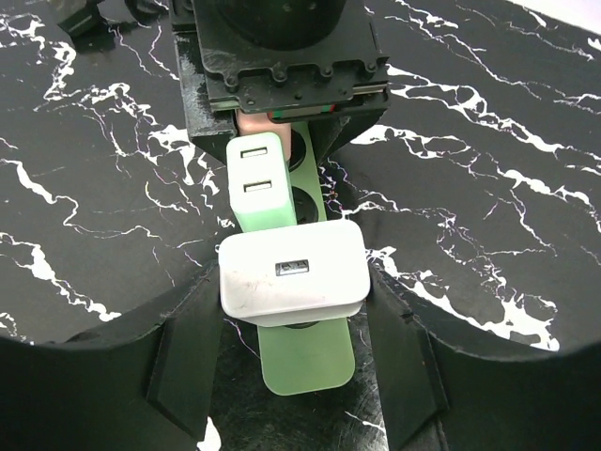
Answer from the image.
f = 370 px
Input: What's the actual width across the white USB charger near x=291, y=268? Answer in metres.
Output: 0.052 m
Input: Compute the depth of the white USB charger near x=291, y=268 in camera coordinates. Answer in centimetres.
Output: 13.1 cm
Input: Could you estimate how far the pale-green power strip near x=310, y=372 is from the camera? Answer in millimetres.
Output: 176 mm
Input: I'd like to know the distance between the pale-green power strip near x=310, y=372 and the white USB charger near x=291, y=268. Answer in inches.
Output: 2.8 in
